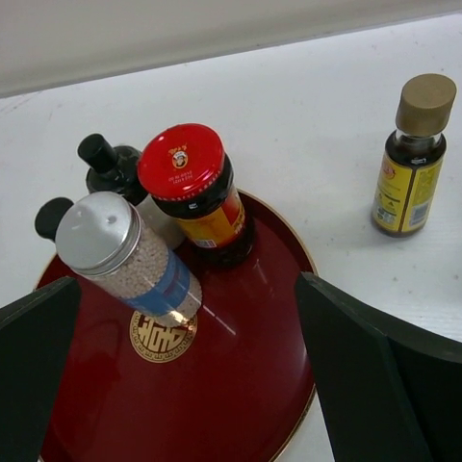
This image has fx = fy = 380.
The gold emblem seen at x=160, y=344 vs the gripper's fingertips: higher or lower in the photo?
Lower.

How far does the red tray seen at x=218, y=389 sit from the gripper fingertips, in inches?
8.1 in.

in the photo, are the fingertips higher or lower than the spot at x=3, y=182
Lower.

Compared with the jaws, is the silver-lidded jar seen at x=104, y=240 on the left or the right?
Left.

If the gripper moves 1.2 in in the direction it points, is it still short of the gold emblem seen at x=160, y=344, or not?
Yep.

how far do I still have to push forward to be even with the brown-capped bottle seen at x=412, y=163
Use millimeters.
115 mm.

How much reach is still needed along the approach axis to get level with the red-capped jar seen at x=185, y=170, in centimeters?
12.4 cm.

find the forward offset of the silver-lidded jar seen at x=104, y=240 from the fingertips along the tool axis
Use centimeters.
7.1 cm.

